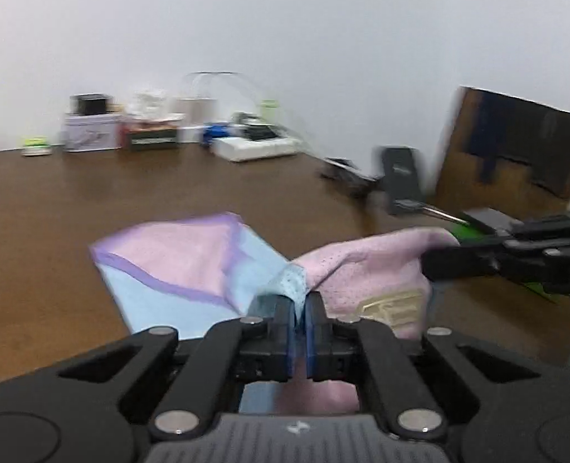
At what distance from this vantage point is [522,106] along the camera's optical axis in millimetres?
837

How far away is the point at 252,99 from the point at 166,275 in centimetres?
62.5

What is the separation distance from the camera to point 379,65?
1.022 meters

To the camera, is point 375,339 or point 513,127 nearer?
point 375,339

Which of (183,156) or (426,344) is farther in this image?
(183,156)

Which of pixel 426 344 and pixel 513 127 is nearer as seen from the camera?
pixel 426 344

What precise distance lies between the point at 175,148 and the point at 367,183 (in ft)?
1.161

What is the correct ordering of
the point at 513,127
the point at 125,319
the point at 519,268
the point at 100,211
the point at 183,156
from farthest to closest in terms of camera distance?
the point at 513,127, the point at 183,156, the point at 100,211, the point at 125,319, the point at 519,268

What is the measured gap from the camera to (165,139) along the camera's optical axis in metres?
0.726

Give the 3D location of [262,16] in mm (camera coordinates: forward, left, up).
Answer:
(811, 51, 459)

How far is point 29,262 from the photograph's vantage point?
0.332 meters

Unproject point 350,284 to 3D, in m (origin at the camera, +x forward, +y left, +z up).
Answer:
(0.172, -0.027, -0.022)

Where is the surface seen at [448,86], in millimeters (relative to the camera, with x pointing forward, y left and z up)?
(1191, -517, 453)

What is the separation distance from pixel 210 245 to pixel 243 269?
2.08 inches

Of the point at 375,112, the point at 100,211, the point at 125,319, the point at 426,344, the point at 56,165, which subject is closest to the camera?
the point at 426,344

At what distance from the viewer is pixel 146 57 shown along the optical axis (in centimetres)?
72.9

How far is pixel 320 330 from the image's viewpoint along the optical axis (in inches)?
4.15

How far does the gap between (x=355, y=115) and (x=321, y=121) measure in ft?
0.353

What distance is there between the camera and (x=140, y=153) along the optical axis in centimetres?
66.6

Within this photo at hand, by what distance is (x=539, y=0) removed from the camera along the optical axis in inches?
35.70

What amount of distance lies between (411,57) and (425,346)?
1157 millimetres

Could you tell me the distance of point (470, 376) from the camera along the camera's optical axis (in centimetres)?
6.9

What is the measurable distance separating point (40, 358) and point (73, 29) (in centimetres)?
64.0
